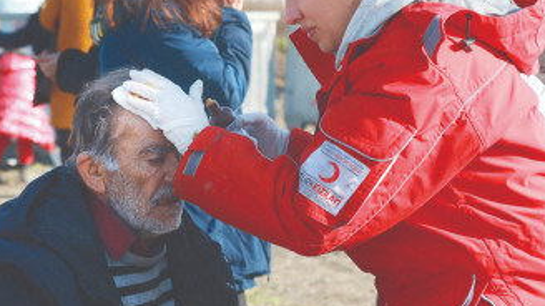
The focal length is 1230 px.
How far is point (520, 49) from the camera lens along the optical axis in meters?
2.30

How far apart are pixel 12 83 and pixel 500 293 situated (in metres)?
8.38

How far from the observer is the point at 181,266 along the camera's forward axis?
2.89 meters

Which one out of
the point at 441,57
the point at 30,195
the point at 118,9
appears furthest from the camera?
the point at 118,9

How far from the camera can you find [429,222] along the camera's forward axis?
90.0 inches

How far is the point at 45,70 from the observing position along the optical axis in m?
5.30

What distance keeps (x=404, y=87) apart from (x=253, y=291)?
504 centimetres

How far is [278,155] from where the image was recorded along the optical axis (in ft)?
8.30

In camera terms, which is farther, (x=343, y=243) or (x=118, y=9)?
(x=118, y=9)

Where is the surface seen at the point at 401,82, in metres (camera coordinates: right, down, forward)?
(0.23, -0.13, 2.19)

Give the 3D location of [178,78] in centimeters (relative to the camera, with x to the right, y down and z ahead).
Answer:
(-28, -22, 372)

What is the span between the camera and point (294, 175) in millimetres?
2290

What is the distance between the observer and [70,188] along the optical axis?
2.73 metres

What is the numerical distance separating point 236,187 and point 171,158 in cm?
50

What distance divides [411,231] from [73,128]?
0.95m

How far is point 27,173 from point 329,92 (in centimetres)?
826

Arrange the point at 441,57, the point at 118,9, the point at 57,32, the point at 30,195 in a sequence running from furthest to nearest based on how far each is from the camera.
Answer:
1. the point at 57,32
2. the point at 118,9
3. the point at 30,195
4. the point at 441,57

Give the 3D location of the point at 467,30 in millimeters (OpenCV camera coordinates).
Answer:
(352, -220, 2233)

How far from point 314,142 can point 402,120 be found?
20 centimetres

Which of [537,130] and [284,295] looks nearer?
[537,130]

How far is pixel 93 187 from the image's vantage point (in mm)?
2795

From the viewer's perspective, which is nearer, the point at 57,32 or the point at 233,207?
the point at 233,207

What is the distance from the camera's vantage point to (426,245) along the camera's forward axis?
2.30 metres
